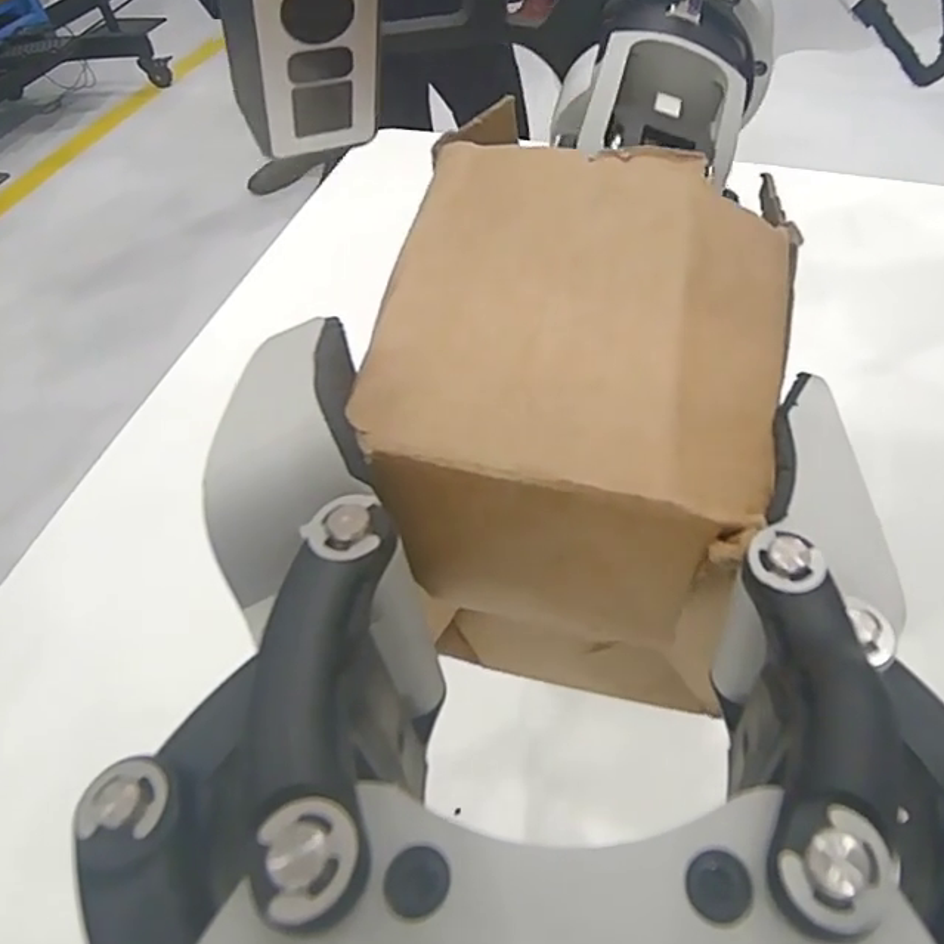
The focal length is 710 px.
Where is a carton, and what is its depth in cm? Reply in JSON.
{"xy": [572, 390], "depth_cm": 11.2}
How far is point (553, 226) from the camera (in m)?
0.125
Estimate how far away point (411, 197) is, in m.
0.613
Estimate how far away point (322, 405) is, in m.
0.100
